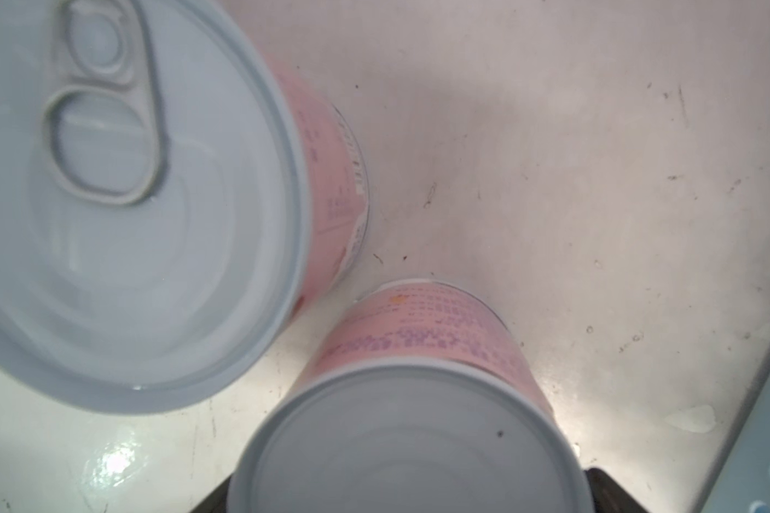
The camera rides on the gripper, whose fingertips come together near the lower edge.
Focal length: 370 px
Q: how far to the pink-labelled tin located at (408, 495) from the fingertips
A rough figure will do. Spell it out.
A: Two centimetres.
